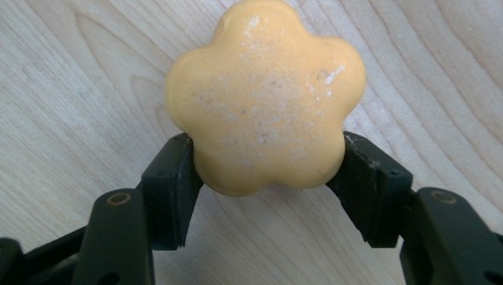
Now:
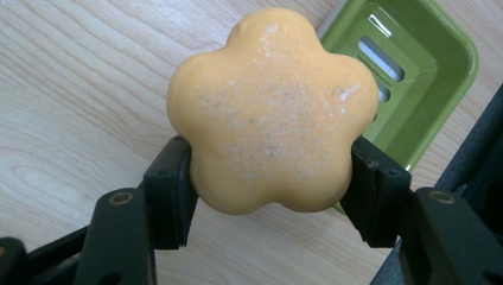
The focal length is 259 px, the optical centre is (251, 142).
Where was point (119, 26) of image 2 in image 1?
[433, 47]
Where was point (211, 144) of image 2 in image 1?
moved
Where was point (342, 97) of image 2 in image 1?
moved
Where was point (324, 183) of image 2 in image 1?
moved
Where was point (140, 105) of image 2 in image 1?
[413, 156]
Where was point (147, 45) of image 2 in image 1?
[457, 82]
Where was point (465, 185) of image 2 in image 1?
out of view
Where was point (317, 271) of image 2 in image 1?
out of view
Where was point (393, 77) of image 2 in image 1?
out of view
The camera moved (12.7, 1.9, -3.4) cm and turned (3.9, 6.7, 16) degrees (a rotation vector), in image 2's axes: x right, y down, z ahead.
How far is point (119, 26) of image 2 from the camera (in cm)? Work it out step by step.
Match in image 1: (433, 47)
Lens distortion: small
Corrected for the turn = (433, 47) rotated by (-3.9, -6.7, -16) degrees = (360, 34)
Disparity in x = 360 - 119 = 241 px
Pixels from centre = 360 - 251 = 109 px
Depth = (focal length * move right - pixels from centre * move ahead) / disparity = (259 * 12.7 - 109 * (-3.4)) / 241 = (3289.3 - (-370.6)) / 241 = 3659.9 / 241 = 15.2 cm
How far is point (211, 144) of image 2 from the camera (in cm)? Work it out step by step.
Match in image 1: it moved, so can't triangulate
Depth by eye ~ 7.1 cm
